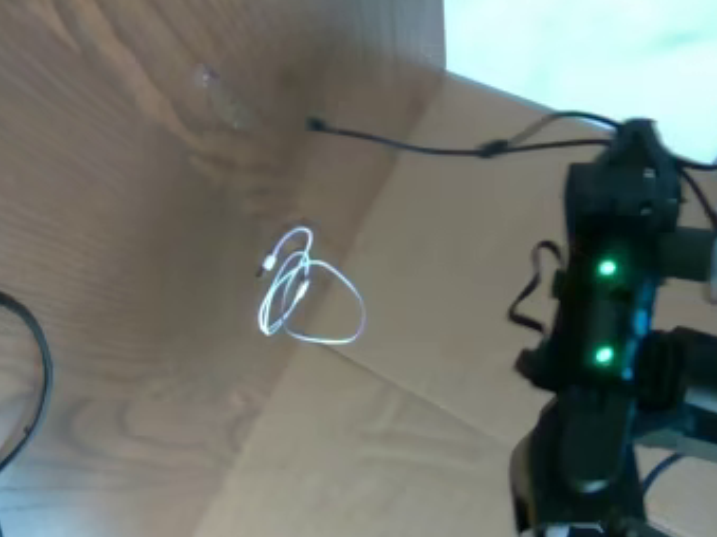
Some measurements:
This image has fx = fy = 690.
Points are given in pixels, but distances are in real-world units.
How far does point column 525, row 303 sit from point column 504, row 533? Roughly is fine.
The estimated distance from point column 525, row 303 to point column 504, row 533 is 29 cm.
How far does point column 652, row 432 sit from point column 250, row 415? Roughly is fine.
The estimated distance from point column 652, row 432 to point column 250, row 415 is 58 cm.
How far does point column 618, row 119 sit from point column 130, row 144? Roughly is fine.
The estimated distance from point column 618, row 119 to point column 130, row 144 is 71 cm.
